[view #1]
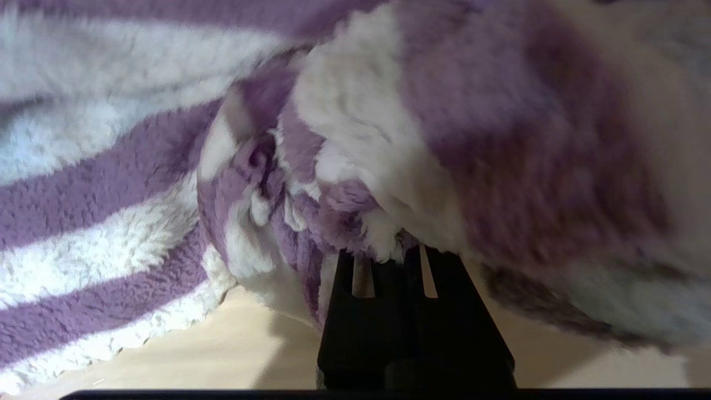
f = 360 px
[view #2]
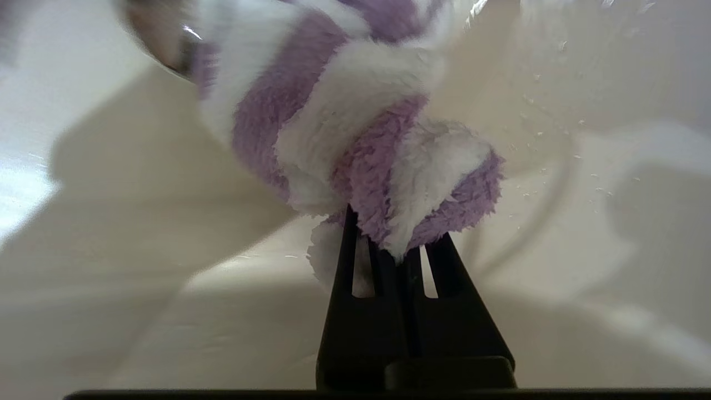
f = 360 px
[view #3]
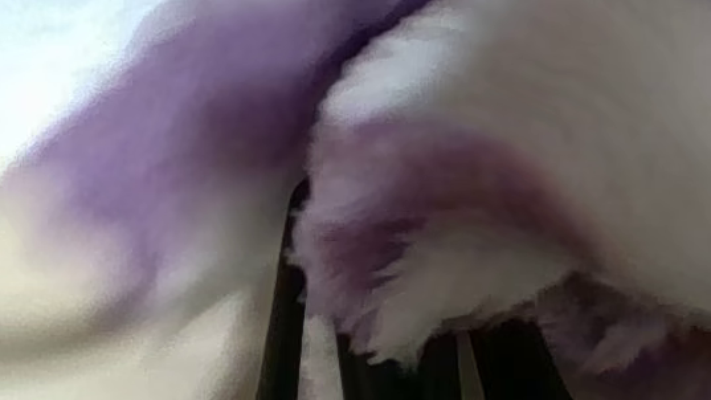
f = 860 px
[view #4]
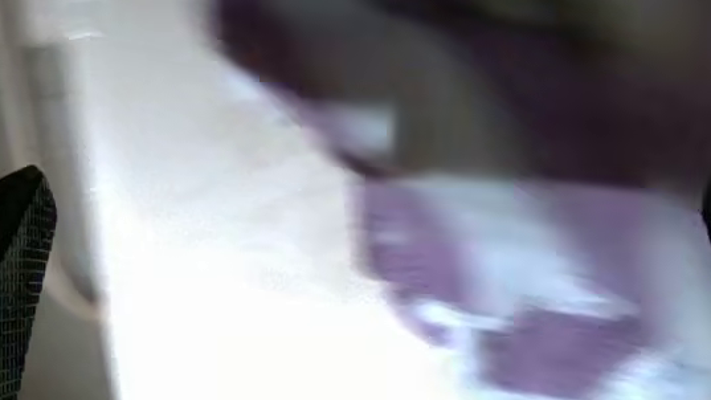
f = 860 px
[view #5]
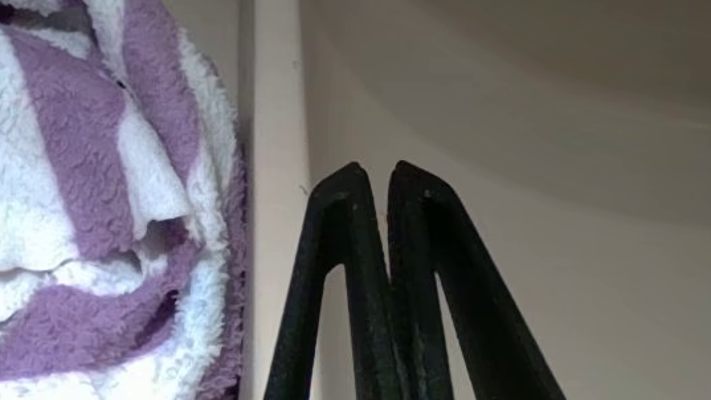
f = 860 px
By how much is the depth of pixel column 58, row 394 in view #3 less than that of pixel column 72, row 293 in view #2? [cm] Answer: 6.5 cm
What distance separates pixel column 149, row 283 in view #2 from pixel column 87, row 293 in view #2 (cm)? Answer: 3.9 cm
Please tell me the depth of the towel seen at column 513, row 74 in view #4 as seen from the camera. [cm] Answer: 18.0 cm
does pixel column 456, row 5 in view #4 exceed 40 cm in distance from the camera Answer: no
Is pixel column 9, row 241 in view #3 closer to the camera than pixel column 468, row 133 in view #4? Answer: yes
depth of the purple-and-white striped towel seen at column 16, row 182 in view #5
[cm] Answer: 23.2 cm
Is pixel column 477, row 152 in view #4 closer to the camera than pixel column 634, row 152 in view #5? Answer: yes
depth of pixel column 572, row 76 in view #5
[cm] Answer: 45.6 cm
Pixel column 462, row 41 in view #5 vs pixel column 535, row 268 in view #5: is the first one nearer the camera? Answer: no
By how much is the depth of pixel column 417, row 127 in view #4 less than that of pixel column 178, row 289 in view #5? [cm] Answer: 3.7 cm
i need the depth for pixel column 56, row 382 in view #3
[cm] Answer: 15.9 cm
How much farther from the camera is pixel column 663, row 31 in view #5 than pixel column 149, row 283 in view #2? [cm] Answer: 22.6 cm
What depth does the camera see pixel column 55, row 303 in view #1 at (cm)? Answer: 14.6 cm
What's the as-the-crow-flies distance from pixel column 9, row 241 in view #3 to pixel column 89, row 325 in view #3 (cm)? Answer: 2.1 cm
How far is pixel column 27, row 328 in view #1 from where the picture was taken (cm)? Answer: 14.7 cm
